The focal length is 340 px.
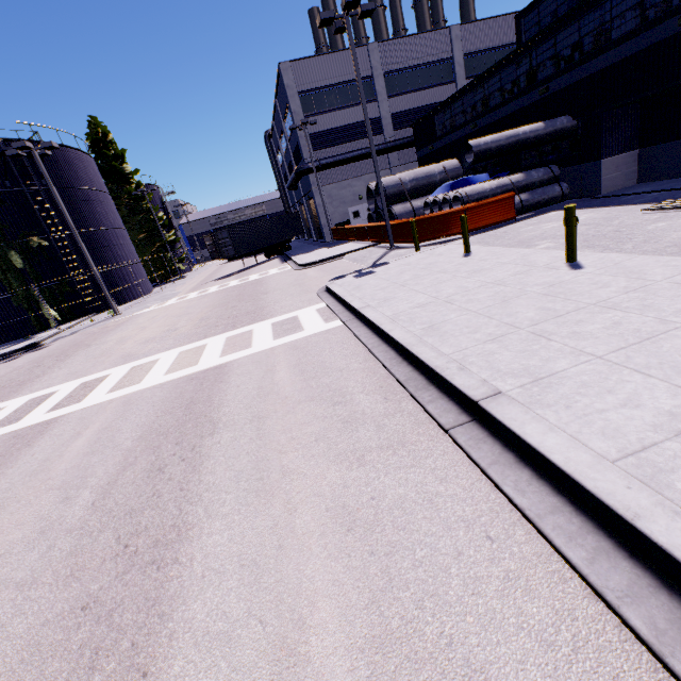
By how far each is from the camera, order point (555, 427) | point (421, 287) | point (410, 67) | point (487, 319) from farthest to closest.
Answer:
point (410, 67), point (421, 287), point (487, 319), point (555, 427)

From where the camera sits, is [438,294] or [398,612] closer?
[398,612]

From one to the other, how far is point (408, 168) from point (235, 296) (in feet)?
82.3

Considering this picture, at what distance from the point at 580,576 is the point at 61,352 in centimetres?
1925

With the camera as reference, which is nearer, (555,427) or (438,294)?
(555,427)

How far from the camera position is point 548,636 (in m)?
1.99

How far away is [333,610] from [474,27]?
44.0m

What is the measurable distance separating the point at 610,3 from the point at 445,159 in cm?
1376

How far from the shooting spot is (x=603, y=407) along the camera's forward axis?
3.21m

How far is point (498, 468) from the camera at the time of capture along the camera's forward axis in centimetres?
311

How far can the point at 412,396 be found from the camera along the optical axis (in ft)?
15.3

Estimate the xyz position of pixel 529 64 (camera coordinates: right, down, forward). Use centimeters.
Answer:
(970, -1418, 1748)

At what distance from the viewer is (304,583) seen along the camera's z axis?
2660mm

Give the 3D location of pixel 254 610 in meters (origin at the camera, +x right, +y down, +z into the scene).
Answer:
(-0.65, 2.04, 2.57)

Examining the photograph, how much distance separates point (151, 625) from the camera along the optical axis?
2.67 metres

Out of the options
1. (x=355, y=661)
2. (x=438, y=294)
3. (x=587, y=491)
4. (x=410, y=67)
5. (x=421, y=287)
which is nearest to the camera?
(x=355, y=661)

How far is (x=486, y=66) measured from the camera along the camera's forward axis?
32688 millimetres

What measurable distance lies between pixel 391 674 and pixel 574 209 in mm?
8273

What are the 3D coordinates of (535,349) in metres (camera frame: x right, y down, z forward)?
(2.57, 0.12, 4.48)

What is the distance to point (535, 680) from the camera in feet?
6.04

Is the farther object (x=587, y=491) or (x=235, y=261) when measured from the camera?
(x=235, y=261)

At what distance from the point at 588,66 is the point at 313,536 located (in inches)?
825

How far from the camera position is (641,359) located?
3729mm
